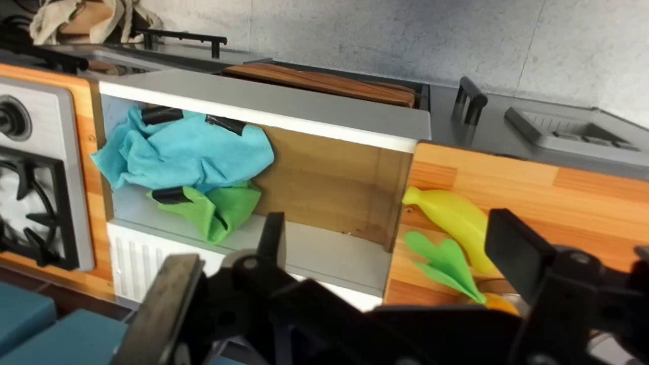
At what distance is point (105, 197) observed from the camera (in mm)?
429

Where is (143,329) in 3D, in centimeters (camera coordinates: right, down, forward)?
(-4.0, 3.2, 8.2)

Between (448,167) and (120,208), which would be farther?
(120,208)

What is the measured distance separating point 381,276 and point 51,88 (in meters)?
0.39

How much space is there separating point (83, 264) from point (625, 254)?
1.824ft

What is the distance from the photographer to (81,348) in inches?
14.55

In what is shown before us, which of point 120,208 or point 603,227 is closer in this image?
point 603,227

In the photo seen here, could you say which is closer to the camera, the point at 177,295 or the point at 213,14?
the point at 177,295

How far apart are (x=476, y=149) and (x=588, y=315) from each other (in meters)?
0.25

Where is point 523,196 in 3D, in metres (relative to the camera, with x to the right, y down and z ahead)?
(0.163, 0.011, 0.303)

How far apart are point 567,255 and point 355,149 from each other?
12.53 inches

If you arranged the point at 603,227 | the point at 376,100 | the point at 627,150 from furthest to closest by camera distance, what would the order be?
the point at 376,100, the point at 627,150, the point at 603,227

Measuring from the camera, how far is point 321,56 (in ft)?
2.89

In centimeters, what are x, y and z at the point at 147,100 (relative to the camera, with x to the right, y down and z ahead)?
(-17.8, -8.3, 37.7)

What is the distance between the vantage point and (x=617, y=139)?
16.42 inches

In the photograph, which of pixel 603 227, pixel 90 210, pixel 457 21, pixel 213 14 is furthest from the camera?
pixel 213 14

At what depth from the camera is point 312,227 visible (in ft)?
1.56

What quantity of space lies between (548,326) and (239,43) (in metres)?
0.96

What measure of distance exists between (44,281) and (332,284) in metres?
0.40

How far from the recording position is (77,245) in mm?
440

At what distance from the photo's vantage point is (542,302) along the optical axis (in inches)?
3.25

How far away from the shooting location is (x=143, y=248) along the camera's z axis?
0.43 m

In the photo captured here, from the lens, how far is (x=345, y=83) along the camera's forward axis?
0.63 m
